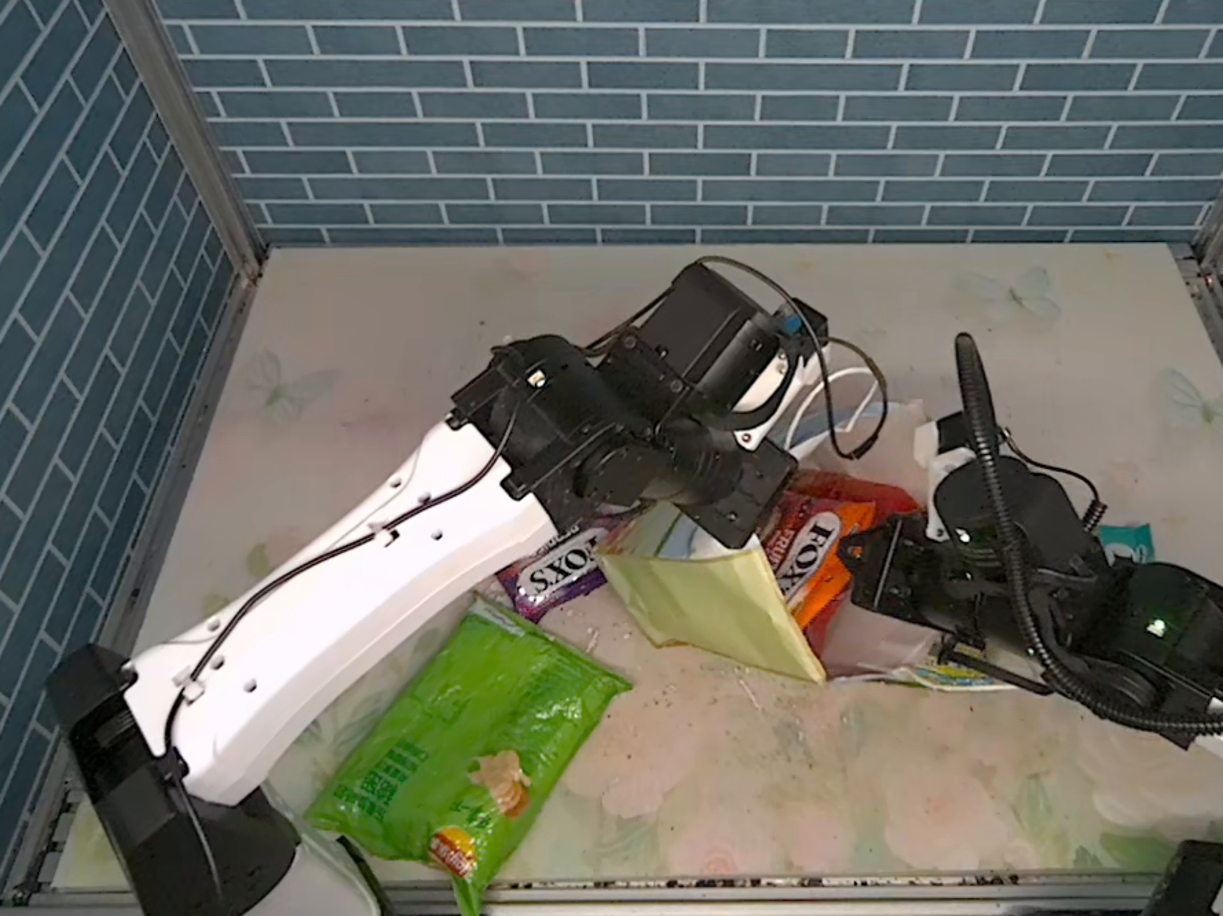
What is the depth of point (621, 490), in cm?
48.5
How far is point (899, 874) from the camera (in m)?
0.820
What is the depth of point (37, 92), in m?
0.872
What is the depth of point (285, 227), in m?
1.247
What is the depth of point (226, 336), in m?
1.215
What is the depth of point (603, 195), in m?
1.217
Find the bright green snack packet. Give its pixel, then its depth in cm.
(450, 773), 80.4 cm
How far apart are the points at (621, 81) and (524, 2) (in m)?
0.131
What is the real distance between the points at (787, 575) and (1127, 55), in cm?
68.5
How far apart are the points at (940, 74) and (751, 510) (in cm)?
65.2
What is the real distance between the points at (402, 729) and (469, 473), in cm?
48.9
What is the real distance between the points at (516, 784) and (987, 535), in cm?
45.3
